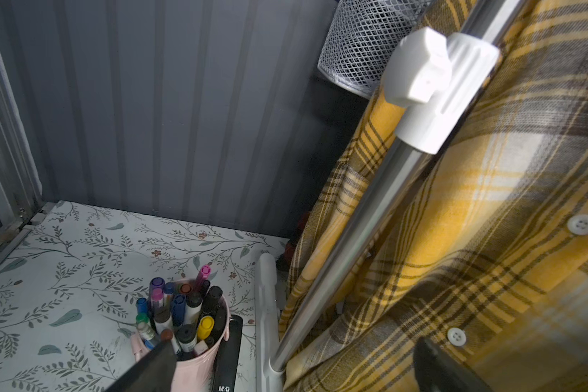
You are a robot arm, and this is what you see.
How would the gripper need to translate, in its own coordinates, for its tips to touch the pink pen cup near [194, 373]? 108 millimeters left, then 181 millimeters down, then 101 millimeters forward
